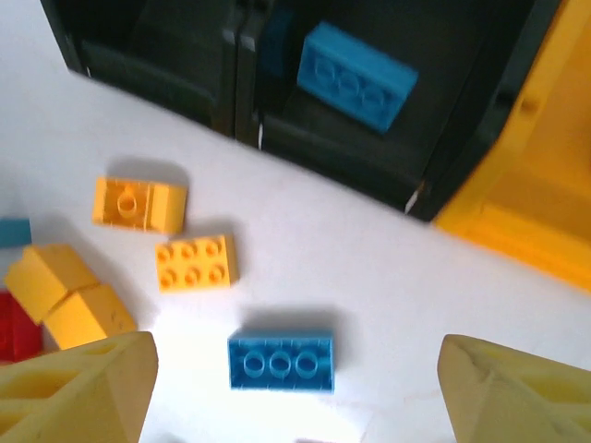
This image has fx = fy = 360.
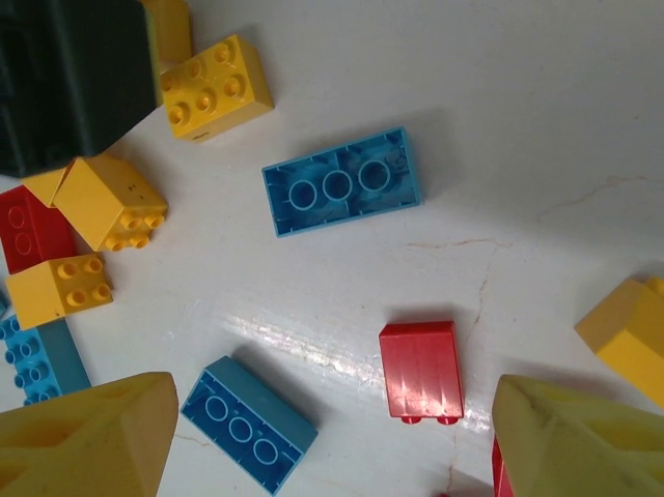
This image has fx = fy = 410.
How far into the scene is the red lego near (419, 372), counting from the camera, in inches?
About 6.8 inches.

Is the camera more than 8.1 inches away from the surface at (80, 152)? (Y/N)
N.

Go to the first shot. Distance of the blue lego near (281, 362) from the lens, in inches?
About 8.7 inches.

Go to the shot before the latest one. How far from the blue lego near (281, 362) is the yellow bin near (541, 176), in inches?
About 7.5 inches.

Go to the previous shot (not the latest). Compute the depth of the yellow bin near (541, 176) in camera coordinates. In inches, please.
About 8.4 inches.

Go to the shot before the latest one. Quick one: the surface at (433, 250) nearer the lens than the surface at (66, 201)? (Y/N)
Y.

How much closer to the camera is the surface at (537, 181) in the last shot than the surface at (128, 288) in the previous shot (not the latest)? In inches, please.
3.6 inches.

